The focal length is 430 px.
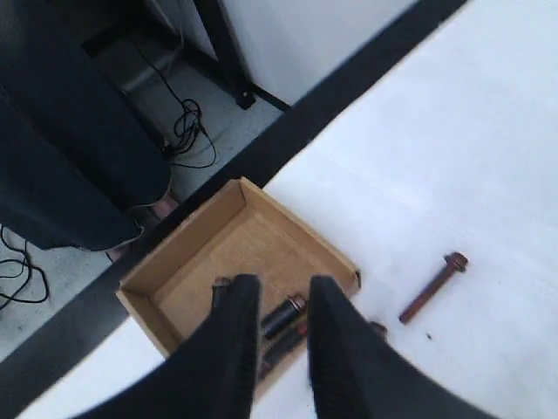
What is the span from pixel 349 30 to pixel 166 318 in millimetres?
746

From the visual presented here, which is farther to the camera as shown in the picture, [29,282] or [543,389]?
[29,282]

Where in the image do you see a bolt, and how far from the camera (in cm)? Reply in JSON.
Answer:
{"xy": [433, 287], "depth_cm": 34.9}

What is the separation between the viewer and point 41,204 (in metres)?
0.931

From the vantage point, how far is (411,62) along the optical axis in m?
0.498

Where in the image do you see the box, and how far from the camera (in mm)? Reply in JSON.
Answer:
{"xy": [209, 252], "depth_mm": 425}

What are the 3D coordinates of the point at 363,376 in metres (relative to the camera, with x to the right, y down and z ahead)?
(0.014, 0.030, 0.071)

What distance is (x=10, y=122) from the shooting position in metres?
0.817

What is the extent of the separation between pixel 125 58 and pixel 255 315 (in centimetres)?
200.5

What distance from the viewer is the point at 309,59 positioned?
1.136 m

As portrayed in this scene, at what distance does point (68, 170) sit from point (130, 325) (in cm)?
65.9

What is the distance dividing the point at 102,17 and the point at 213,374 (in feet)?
7.363

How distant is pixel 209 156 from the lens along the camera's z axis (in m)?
1.474

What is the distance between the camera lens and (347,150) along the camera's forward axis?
454 millimetres

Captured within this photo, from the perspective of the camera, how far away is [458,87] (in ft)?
1.516

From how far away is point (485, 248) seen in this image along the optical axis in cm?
36.5

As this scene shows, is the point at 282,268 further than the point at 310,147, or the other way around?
the point at 310,147

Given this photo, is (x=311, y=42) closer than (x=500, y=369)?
No

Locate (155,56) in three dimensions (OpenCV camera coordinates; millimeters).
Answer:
(-530, -575, 1851)
